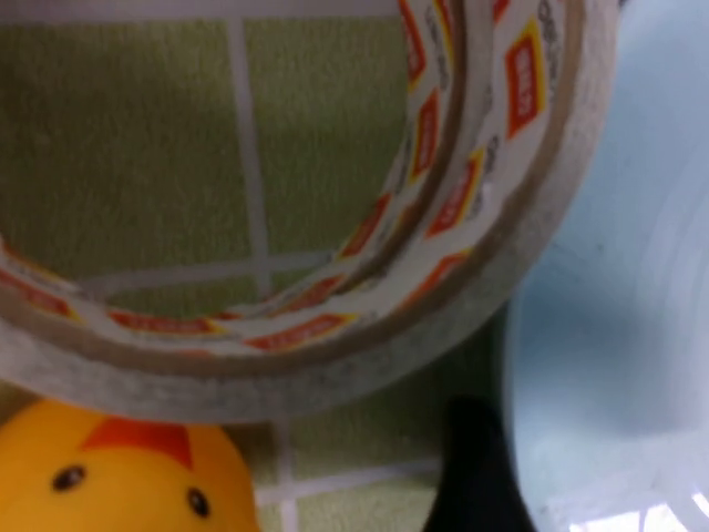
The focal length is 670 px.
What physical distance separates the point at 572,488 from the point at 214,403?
0.093 meters

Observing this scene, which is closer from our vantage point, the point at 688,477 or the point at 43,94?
the point at 43,94

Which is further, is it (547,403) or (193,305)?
(547,403)

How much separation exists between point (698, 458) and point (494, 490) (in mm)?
72

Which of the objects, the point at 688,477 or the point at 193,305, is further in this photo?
the point at 688,477

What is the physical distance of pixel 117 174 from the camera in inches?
3.74

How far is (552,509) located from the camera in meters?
0.134

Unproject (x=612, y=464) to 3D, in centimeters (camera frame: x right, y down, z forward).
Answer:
(5.0, 3.5, 12.9)

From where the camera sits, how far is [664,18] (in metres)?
0.118

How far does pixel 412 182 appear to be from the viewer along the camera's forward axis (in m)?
0.100

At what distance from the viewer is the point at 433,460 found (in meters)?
0.116

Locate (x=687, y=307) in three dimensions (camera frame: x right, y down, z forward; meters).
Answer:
(0.063, 0.005, 0.128)

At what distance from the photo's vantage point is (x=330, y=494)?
0.111 meters

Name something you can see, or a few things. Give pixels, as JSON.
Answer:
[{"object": "tape roll", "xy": [331, 300]}]

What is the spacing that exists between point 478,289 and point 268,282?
0.121 ft

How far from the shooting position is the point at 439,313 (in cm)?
7.4

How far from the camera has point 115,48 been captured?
93mm

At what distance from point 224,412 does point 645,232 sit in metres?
0.092
